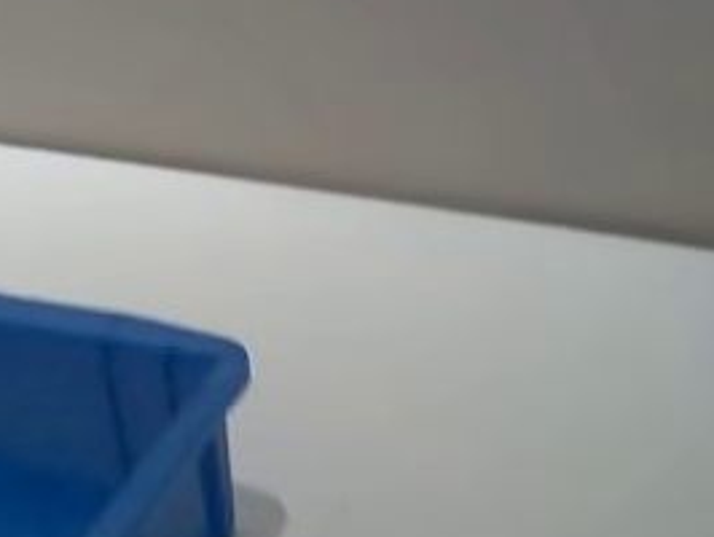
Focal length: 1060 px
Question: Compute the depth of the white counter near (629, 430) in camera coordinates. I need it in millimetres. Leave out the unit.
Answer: 403

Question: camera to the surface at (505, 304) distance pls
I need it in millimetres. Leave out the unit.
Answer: 472

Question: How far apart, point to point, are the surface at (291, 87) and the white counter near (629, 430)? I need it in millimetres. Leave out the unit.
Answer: 250

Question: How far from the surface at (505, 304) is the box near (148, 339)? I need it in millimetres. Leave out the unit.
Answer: 189

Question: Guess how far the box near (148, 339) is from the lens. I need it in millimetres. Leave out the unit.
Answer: 334

